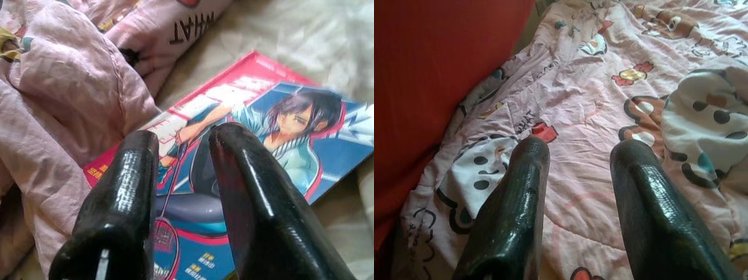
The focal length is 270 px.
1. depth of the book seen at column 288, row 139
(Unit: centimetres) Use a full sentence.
From the look of it, the book seen at column 288, row 139 is 19.6 cm from the camera.
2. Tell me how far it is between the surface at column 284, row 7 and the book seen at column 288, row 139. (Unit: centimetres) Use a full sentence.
distance from the surface at column 284, row 7 to the book seen at column 288, row 139 is roughly 18.5 cm
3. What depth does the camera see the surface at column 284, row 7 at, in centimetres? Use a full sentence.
The distance from the camera to the surface at column 284, row 7 is 30.0 cm.
